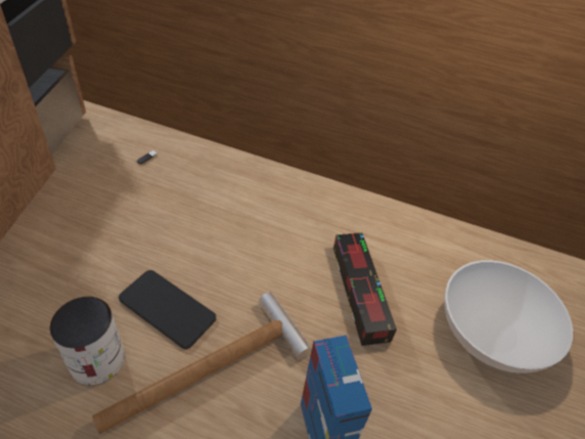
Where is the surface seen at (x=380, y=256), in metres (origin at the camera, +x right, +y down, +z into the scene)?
(0.156, 0.064, 0.883)

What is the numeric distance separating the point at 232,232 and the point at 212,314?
17.4 centimetres

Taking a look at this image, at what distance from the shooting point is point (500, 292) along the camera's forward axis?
2.708 ft

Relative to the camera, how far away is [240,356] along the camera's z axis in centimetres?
72.1

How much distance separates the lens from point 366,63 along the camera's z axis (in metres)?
1.063

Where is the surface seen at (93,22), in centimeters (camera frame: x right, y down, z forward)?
(-51.4, -51.0, 126.6)

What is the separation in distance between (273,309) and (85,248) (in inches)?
13.51

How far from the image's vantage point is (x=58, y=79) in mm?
962

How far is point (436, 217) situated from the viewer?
3.143 ft

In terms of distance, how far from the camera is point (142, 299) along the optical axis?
0.778 m

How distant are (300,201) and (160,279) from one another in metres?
0.305

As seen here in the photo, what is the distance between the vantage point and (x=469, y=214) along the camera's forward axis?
1.237 m

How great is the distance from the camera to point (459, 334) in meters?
0.719

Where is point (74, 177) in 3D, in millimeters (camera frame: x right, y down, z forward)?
(-420, -81, 958)

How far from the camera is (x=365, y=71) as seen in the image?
1076 mm
